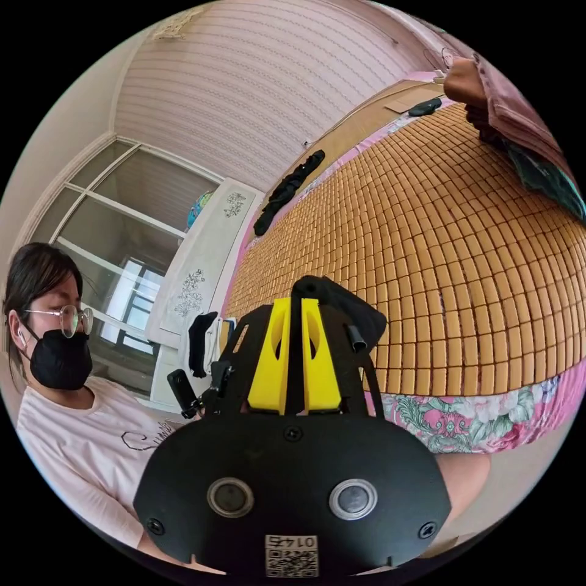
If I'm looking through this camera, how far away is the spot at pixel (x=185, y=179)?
58.7 inches or so.
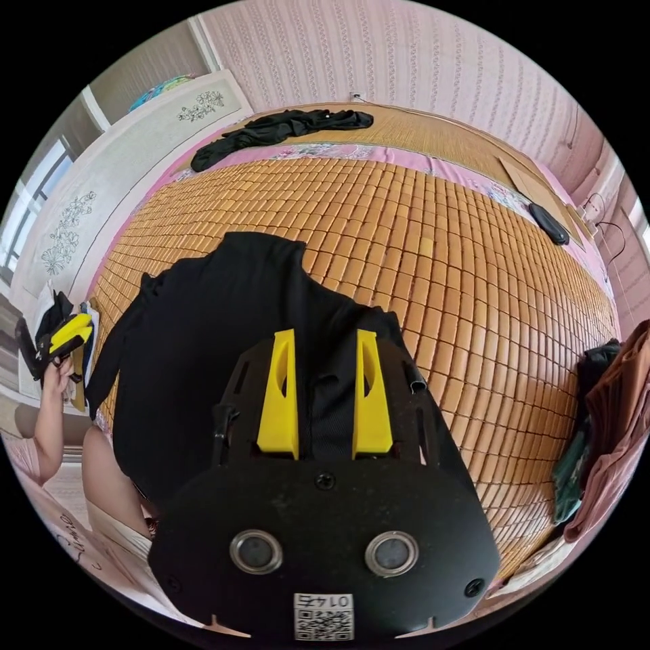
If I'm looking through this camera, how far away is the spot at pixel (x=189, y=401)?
8.1 inches or so.
